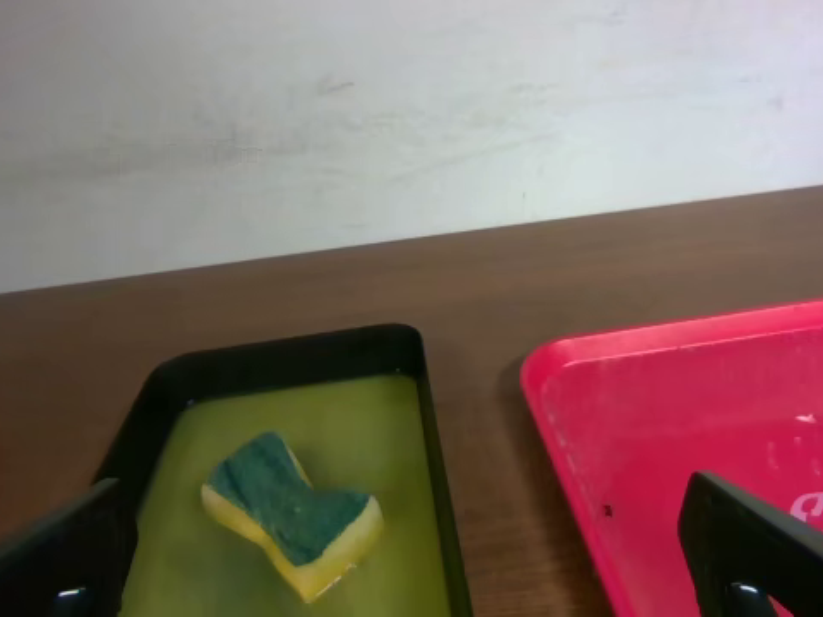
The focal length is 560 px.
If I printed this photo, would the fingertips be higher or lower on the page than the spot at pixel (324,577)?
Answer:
Higher
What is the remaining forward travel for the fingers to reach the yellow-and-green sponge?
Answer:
120 millimetres
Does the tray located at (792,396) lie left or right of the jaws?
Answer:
Right
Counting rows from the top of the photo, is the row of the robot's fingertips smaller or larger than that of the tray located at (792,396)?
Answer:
Larger
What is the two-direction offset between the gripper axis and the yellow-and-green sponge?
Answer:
Left by 44 millimetres / down by 137 millimetres
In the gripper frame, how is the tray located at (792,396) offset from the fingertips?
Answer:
Right by 236 millimetres / down by 125 millimetres / forward by 212 millimetres
